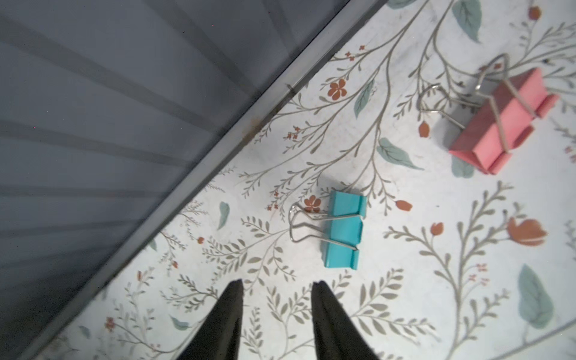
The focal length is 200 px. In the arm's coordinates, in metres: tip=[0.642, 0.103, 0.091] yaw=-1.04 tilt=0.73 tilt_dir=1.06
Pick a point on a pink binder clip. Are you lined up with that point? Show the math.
Pink binder clip: pixel (499, 128)
Going straight down, the gripper lands at: (318, 258)
Offset right in the image ≈ 0.107 m
Offset up in the image ≈ 0.078 m
Image right, in the arm's axes = (cos(yaw), sin(yaw)) = (cos(-1.04), sin(-1.04)) = (0.506, -0.862)
Image up, in the arm's axes = (-sin(yaw), cos(yaw)) = (0.862, 0.506)
Move = offset right × image right + offset up × image up = 0.107 × (0.506, -0.862) + 0.078 × (0.862, 0.506) = (0.121, -0.053) m
New position = tip + move = (0.642, 0.103) + (0.121, -0.053) = (0.763, 0.050) m
Distance to move = √(0.121² + (-0.053)²) = 0.132 m
Lined up (within 0.02 m)? 0.132 ≥ 0.02, so no
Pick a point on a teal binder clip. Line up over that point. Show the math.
Teal binder clip: pixel (345, 214)
Going straight down, the gripper lands at: (318, 258)
Offset right in the image ≈ 0.023 m
Offset up in the image ≈ 0.033 m
Image right, in the arm's axes = (cos(yaw), sin(yaw)) = (cos(-1.04), sin(-1.04)) = (0.506, -0.862)
Image up, in the arm's axes = (-sin(yaw), cos(yaw)) = (0.862, 0.506)
Move = offset right × image right + offset up × image up = 0.023 × (0.506, -0.862) + 0.033 × (0.862, 0.506) = (0.040, -0.003) m
New position = tip + move = (0.642, 0.103) + (0.040, -0.003) = (0.682, 0.100) m
Distance to move = √(0.040² + (-0.003)²) = 0.040 m
Already lined up (within 0.02 m)? 0.040 ≥ 0.02, so no
